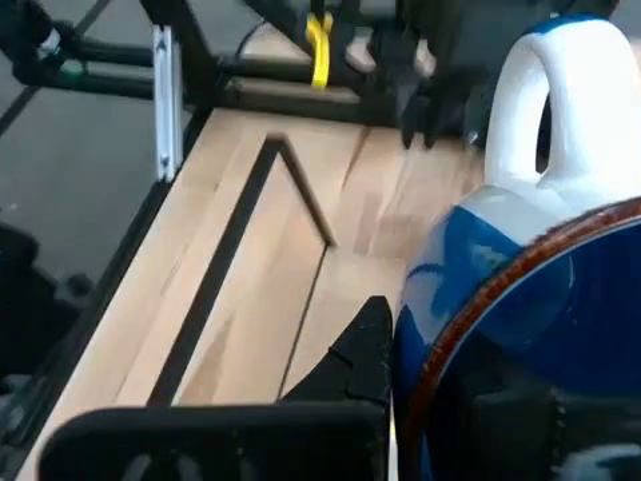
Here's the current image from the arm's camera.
Does the gap between the lens and point <139, 219> exceed 30 inches? Answer yes or no.
no

Does the gap between the lens and point <83, 186> exceed 50 inches? Answer yes or no.
yes

Does the gap between the lens and point <76, 154> exceed 140 inches? Answer yes or no.
no

Does the gap between the lens and point <235, 39> exceed 50 inches? Answer yes or no.
no

Does the gap between the lens and point <346, 135> exceed 40 inches? Answer yes or no.
no

Does the gap between the lens and point <319, 46> exceed 5 inches? Answer yes or no.
yes

What's the distance from my viewpoint to point <573, 330>? I need it in inches. Round it. Just the number.
5

